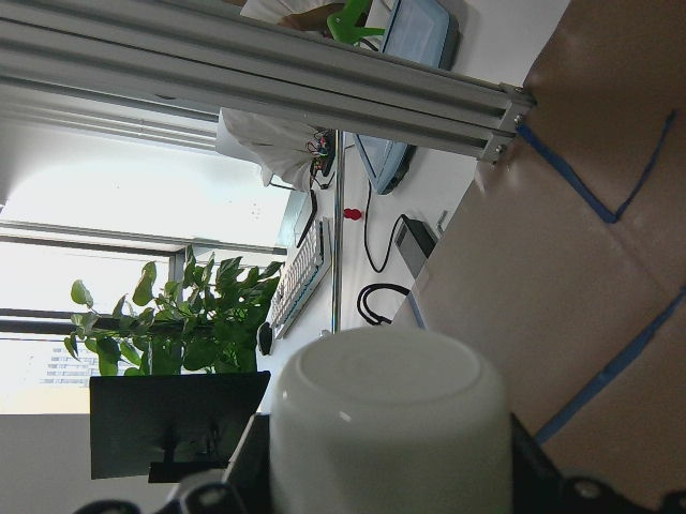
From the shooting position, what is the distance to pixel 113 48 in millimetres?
371

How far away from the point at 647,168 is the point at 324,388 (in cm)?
31.9

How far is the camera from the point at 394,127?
45.7 cm

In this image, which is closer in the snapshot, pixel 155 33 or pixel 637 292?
pixel 637 292

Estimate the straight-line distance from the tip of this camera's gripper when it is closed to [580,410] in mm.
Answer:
256

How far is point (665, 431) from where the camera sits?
0.972 ft

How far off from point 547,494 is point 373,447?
44 mm

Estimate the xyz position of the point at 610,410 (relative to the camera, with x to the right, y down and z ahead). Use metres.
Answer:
(0.178, 0.103, 0.334)

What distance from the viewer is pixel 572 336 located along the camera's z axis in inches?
14.83

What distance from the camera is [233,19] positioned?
370 millimetres

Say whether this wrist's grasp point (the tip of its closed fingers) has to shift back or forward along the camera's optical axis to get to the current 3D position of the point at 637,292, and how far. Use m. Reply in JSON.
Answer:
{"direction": "forward", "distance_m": 0.171}

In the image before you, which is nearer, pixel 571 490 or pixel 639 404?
pixel 571 490

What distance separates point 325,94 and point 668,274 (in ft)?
0.946

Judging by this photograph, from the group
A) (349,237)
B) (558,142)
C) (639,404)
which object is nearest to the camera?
(639,404)

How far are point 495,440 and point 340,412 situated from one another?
37 millimetres

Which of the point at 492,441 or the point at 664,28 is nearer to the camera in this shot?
the point at 492,441

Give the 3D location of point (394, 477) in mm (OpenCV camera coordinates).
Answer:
(10, 45, 102)

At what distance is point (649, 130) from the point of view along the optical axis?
342 mm

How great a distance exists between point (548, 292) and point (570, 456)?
126 mm

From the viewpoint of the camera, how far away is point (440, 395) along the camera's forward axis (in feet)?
0.375

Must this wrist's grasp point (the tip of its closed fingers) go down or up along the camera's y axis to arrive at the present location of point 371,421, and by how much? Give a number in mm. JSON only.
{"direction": "up", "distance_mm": 23}

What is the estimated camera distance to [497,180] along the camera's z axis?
501 mm

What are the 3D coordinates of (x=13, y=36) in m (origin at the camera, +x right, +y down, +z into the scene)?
(-0.237, -0.158, 0.353)

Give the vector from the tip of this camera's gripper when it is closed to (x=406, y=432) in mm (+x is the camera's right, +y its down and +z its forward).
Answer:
(1, -21, -56)

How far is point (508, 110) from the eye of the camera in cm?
44.1

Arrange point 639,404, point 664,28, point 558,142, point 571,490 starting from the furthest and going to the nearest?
point 558,142, point 664,28, point 639,404, point 571,490

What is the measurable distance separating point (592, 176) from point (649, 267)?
0.091 m
